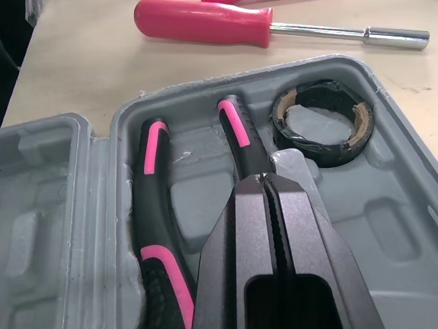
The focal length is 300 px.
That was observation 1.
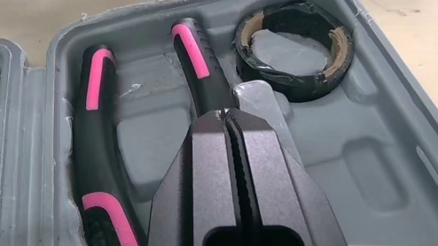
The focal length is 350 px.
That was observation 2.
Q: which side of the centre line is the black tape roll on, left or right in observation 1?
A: Right
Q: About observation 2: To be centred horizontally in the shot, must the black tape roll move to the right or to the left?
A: Left
